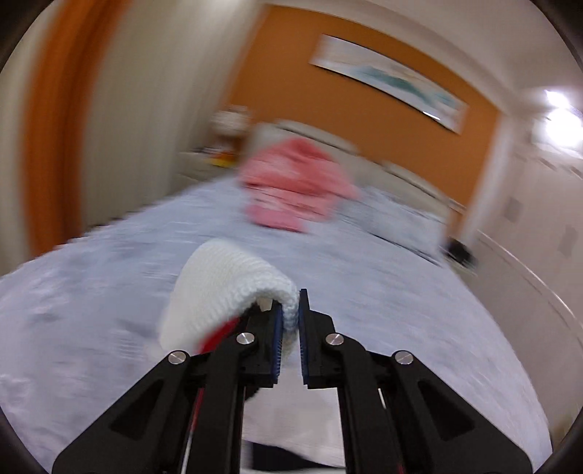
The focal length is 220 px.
Depth of the surface at (396, 74) from the viewer?
1.43 meters.
Who is nearer to the camera, the surface at (427, 112) or the surface at (150, 267)?
The surface at (150, 267).
What distance separates the surface at (270, 53) from the camera?
1.55 meters.
How far is the surface at (464, 236) to the surface at (150, 267)?
2.63 meters.
